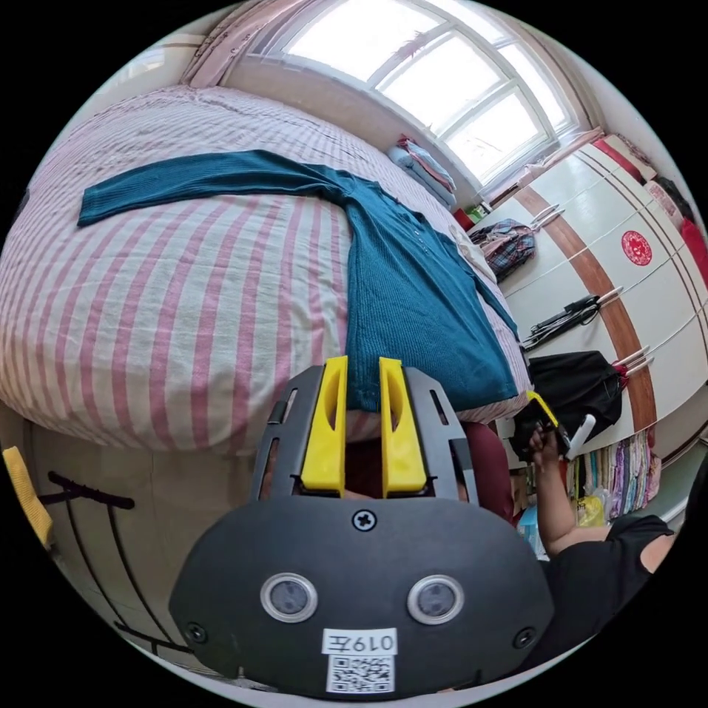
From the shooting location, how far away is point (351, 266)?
364 mm

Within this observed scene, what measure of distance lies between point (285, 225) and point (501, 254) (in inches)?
93.77

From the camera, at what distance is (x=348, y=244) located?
1.356 ft

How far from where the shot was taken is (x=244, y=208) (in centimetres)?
29.4

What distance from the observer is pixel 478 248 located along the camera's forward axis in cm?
130.8

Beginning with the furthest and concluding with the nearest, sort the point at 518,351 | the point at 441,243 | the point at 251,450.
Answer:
1. the point at 518,351
2. the point at 441,243
3. the point at 251,450

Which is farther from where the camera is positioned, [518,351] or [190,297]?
[518,351]

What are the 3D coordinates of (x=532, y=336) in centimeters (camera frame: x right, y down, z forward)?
(180.3, -19.0, 164.1)

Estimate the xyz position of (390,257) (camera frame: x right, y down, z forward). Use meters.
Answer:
(0.088, -0.231, 0.466)

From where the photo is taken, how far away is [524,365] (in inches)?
38.00

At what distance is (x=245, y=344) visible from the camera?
215mm

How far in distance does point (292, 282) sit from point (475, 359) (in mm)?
468

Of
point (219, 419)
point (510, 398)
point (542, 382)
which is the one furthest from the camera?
point (542, 382)

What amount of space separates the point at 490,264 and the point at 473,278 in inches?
58.74

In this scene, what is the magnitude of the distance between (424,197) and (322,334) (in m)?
1.616

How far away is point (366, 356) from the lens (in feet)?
0.947

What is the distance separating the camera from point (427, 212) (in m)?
1.061

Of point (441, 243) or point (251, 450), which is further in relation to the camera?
point (441, 243)

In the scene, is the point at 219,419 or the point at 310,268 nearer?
the point at 219,419

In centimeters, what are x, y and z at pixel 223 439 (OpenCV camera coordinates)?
(-15.2, 9.8, 20.3)

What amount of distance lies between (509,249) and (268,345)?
2.558m

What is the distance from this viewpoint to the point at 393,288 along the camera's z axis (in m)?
0.411

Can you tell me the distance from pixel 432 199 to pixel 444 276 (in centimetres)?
130.9
